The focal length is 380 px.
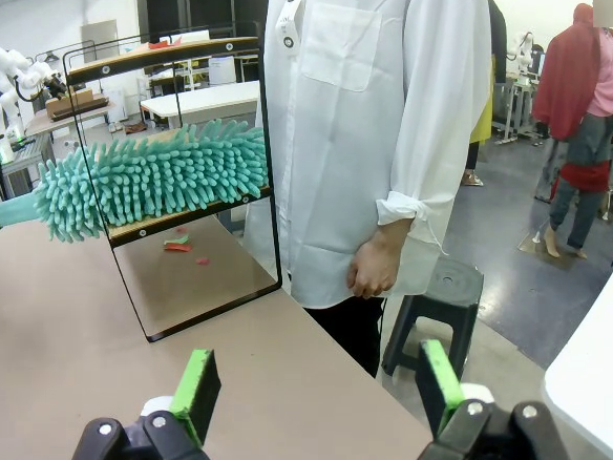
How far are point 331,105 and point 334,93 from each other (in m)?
0.02

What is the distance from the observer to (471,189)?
2.83 m

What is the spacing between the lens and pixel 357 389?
0.40 metres

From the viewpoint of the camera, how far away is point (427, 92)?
48.4 centimetres

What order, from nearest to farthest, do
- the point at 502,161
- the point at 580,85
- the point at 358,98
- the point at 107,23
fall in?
1. the point at 358,98
2. the point at 580,85
3. the point at 502,161
4. the point at 107,23

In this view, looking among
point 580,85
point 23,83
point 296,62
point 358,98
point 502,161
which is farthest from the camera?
point 502,161

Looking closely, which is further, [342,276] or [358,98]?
[342,276]

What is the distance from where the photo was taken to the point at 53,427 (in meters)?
0.33

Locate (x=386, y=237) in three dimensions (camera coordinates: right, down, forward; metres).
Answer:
(0.120, 0.011, 0.555)

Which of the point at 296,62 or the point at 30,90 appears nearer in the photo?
the point at 296,62

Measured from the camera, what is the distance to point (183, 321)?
18.96 inches

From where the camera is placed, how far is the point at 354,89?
543mm

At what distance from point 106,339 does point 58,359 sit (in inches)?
3.13

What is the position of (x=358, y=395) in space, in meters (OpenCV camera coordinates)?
(0.058, 0.183, 0.390)

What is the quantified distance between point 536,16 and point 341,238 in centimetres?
539.4

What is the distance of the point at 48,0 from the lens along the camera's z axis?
4.27 metres

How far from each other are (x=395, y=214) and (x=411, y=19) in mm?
284

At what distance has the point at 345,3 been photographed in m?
0.49

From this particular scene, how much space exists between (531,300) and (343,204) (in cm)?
157.4

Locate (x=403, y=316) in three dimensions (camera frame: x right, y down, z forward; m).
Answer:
(0.345, 0.305, 1.288)

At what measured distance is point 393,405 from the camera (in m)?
0.38

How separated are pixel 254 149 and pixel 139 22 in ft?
22.80
